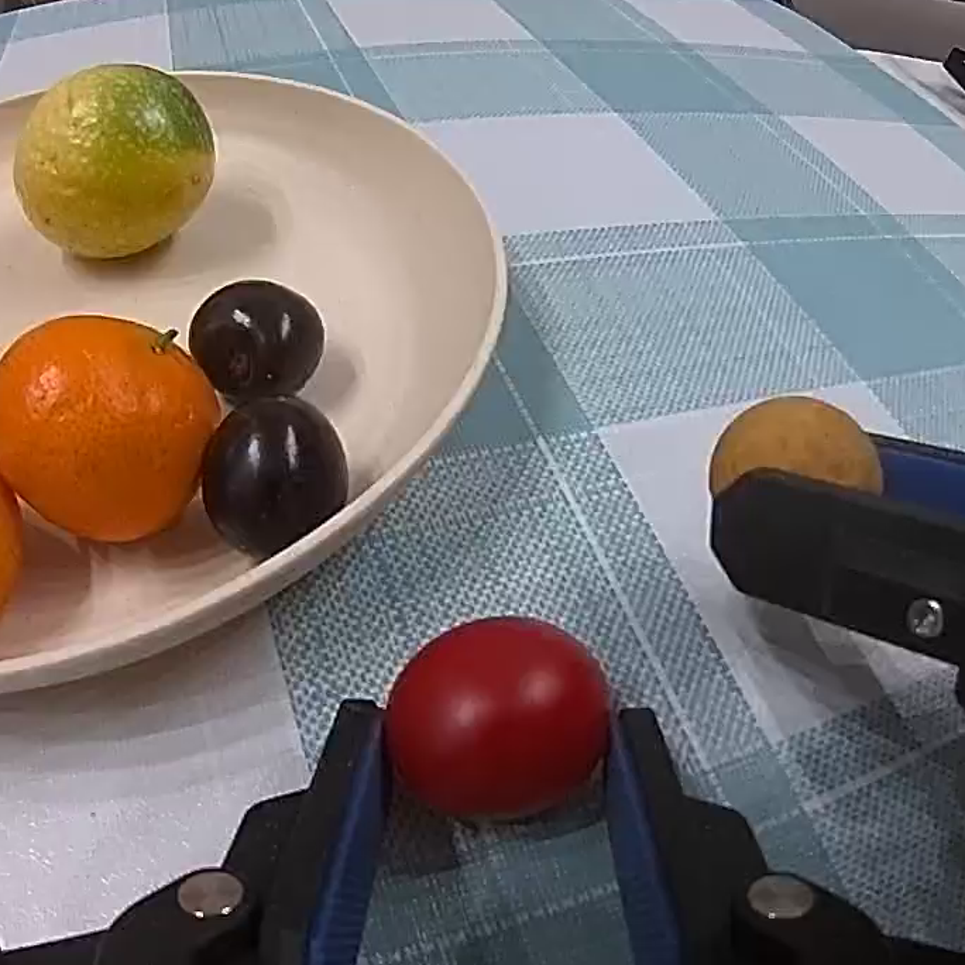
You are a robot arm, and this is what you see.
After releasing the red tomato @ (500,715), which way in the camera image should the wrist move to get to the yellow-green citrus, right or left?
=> Left.
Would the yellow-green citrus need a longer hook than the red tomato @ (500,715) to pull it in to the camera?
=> Yes.
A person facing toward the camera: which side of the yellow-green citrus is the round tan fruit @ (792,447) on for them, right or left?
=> Left.
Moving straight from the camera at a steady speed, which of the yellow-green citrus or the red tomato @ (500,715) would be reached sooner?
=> The red tomato.
